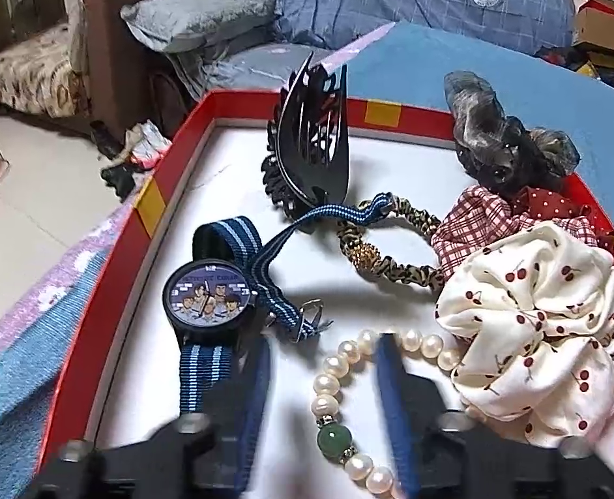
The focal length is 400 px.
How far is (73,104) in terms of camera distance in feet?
5.21

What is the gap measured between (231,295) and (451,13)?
162.0cm

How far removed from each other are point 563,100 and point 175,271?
1.648 feet

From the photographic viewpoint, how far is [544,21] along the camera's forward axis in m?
1.17

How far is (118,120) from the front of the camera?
1.56 meters

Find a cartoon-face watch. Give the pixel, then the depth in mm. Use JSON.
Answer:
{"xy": [211, 302], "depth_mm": 156}

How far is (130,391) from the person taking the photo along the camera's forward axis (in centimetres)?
13.8

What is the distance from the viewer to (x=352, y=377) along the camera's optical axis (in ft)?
0.49

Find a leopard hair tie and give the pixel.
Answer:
(380,250)

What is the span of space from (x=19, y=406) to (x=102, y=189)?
1623mm

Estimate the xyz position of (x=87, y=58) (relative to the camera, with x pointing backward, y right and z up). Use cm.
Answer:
(-140.4, -96.7, 81.9)

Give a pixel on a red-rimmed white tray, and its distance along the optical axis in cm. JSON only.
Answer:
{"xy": [159, 197], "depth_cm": 19.3}

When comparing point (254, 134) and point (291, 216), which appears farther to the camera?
point (254, 134)

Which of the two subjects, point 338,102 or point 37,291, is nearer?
point 37,291

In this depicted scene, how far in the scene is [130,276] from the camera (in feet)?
0.54

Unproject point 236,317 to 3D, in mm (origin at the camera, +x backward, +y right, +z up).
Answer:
(-152, -27, -26)

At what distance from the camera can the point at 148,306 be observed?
0.17m

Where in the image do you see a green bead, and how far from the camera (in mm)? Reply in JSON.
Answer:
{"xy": [334, 441], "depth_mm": 126}

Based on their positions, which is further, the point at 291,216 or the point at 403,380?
the point at 291,216

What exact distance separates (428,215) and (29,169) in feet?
6.90

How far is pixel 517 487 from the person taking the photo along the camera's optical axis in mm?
57
